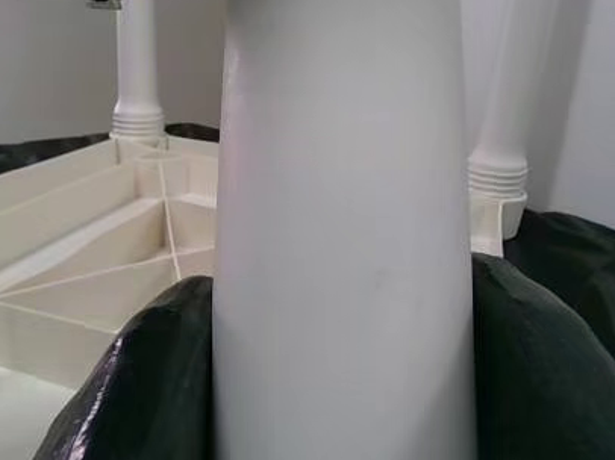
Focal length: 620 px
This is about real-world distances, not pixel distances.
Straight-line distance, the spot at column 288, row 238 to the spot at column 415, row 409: 1 inch.
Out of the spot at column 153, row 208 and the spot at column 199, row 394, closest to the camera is the spot at column 199, row 394.
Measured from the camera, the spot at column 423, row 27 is 3 inches away.
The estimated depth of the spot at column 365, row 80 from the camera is 3 inches.
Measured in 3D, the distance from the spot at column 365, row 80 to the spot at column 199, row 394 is 2 inches.
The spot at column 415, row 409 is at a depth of 3 inches.
